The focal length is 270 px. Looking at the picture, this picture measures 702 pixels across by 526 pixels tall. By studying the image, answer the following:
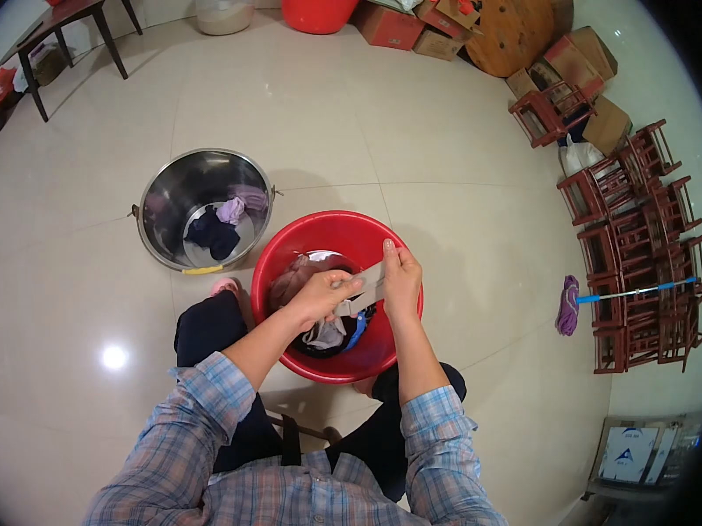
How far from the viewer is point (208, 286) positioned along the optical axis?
29.75 inches

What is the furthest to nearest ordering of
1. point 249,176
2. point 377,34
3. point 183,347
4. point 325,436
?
point 377,34, point 325,436, point 249,176, point 183,347

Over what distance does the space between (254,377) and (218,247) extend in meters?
0.581

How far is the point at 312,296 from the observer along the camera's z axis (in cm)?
39.2

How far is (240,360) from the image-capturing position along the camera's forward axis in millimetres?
316

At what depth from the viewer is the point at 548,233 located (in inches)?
59.30

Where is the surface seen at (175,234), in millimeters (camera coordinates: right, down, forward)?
(-540, -92, 706)

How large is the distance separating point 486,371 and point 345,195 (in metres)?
1.055

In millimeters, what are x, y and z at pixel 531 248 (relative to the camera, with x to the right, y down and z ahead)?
(1127, -94, 1402)

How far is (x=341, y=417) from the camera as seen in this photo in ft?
2.594

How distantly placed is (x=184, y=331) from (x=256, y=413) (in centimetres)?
19.1

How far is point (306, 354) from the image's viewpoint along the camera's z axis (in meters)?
0.644

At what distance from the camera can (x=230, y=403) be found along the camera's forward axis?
0.281 metres

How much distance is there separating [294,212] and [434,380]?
75.5 centimetres

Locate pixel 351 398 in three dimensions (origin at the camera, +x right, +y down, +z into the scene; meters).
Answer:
(0.011, 0.440, 0.803)

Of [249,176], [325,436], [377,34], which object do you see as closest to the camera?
[249,176]

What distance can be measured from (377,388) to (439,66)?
2.129 meters

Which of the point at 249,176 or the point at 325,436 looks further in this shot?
the point at 325,436

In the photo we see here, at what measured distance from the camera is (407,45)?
139.7cm

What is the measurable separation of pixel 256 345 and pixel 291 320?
61mm

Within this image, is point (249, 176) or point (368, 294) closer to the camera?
point (368, 294)

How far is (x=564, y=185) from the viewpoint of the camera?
1.660m

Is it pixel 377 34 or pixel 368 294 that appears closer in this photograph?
pixel 368 294
